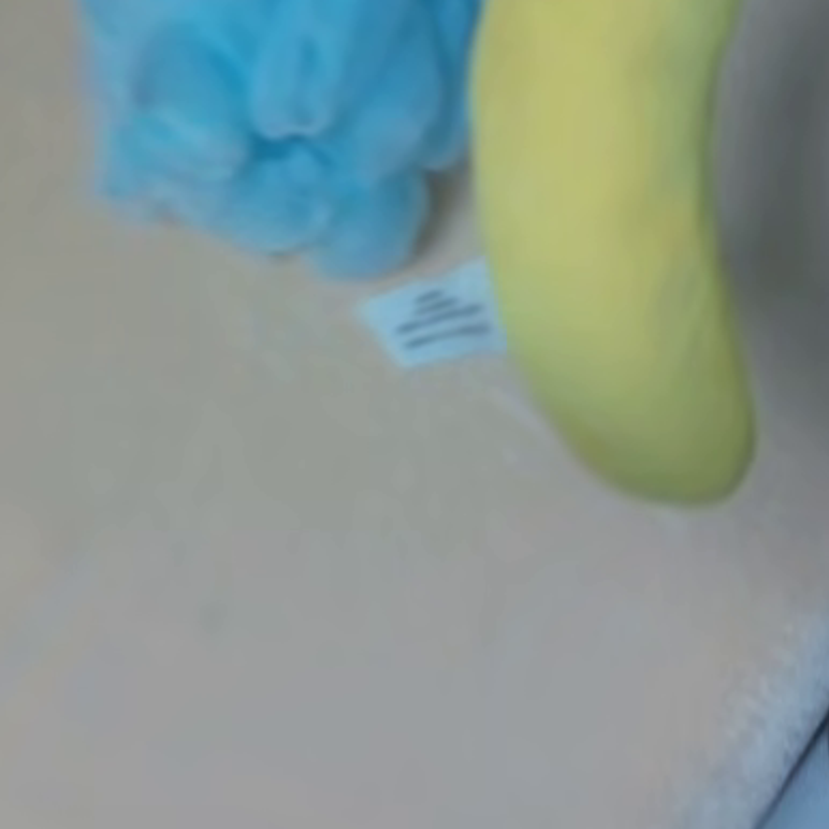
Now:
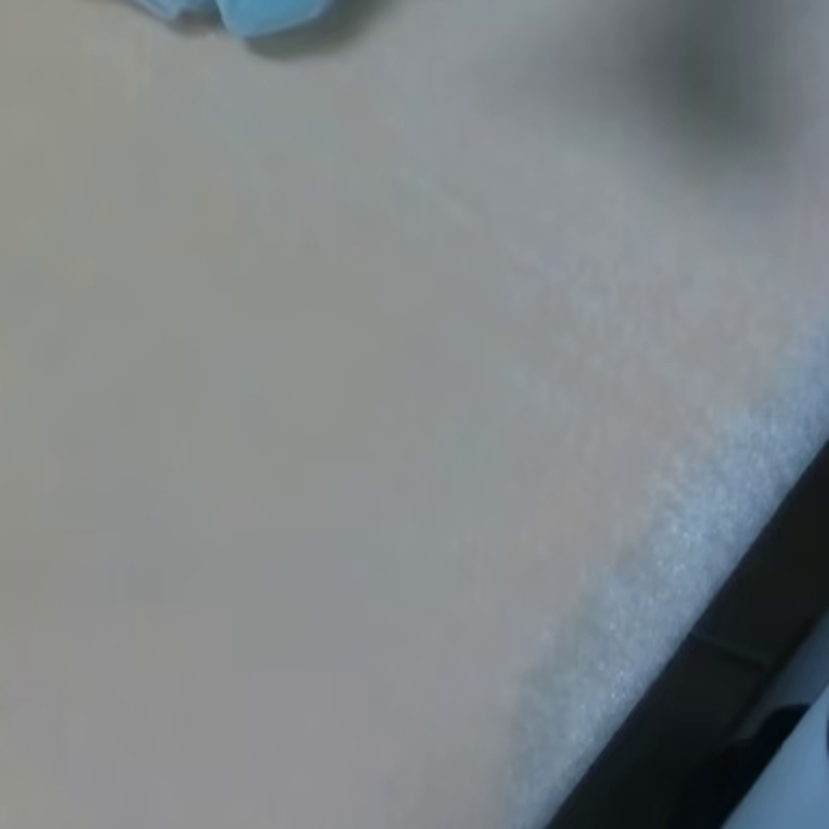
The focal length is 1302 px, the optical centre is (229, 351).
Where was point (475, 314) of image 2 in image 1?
[573, 546]
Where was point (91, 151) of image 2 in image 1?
[204, 403]
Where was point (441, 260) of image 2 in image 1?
[538, 491]
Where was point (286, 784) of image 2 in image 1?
out of view
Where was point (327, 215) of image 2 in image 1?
[429, 452]
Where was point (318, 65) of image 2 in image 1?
[403, 279]
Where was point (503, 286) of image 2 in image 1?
[597, 514]
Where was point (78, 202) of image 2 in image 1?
[202, 462]
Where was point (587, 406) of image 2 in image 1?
[678, 632]
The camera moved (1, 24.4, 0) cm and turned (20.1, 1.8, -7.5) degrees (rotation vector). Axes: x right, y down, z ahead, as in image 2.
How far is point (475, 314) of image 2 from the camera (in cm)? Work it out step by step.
Match in image 1: (573, 546)
Lens distortion: small
Without the rotation = (573, 546) rotated by (-20.1, -1.8, 7.5) degrees = (507, 1105)
Shift in y = 1105 - 314 = 791 px
Pixels from centre = 1105 - 351 = 754 px
Depth = (focal length * move down - pixels from centre * move ahead) / shift = (1302 * 24.4 - 754 * 0) / 791 = (31768.8 - 0) / 791 = 31768.8 / 791 = 40.2 cm
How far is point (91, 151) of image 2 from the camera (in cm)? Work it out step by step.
Match in image 1: (204, 403)
Lens distortion: small
Without the rotation = (204, 403) rotated by (-20.1, -1.8, 7.5) degrees = (120, 879)
Shift in y = 879 - 151 = 728 px
Pixels from centre = 879 - 351 = 528 px
Depth = (focal length * move down - pixels from centre * move ahead) / shift = (1302 * 24.4 - 528 * 0) / 728 = (31768.8 - 0) / 728 = 31768.8 / 728 = 43.6 cm
